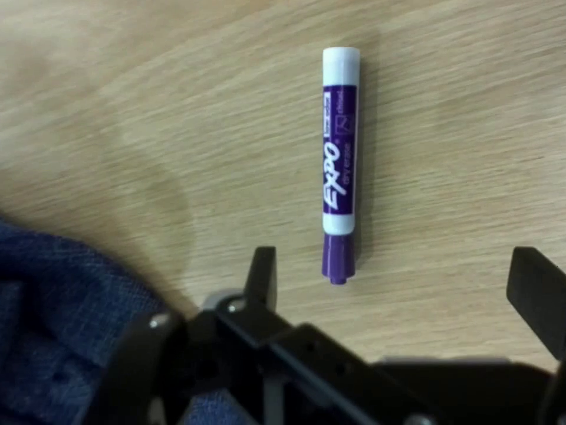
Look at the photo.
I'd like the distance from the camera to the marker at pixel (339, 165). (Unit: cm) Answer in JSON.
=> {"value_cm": 21.4}
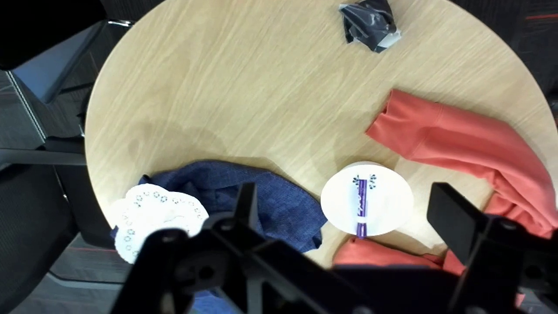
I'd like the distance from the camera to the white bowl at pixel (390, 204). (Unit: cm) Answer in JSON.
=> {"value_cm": 55.8}
